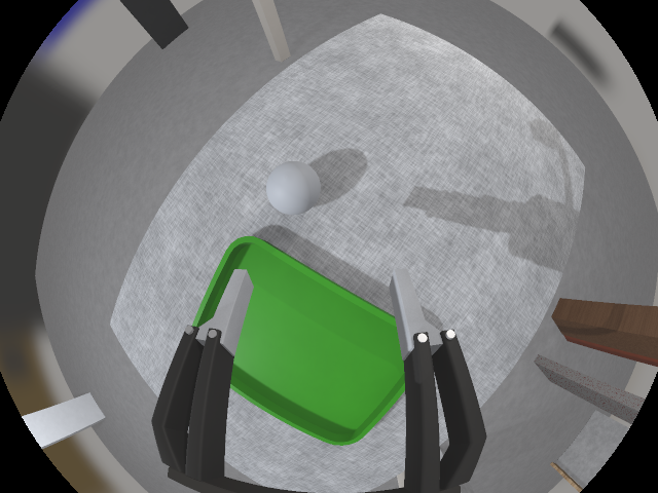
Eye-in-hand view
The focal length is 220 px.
Prompt: For the log: distance between the spot at pixel 287,83 and the ball at 293,188? (Unit: cm)
Response: 21.6 cm.

Prompt: For the log: distance between the tray at 308,346 and the spot at pixel 172,216? (Unit: cm)
Response: 26.5 cm.

Prompt: For the log: distance between the spot at pixel 547,206 and the spot at pixel 476,155? (Unit: cm)
Response: 15.2 cm.

Prompt: For the log: distance between the spot at pixel 176,305 and the spot at pixel 479,162? (Unit: cm)
Response: 46.5 cm.

Prompt: What distance is the tray at 308,346 from the camera at? (Unit: cm)
Response: 22.7 cm.

Prompt: Give the depth of the spot at pixel 287,83 relative to the camera. (Unit: cm)
Response: 27.0 cm.

Prompt: What distance is the spot at pixel 479,162 from the camera at? (Unit: cm)
Response: 23.1 cm.

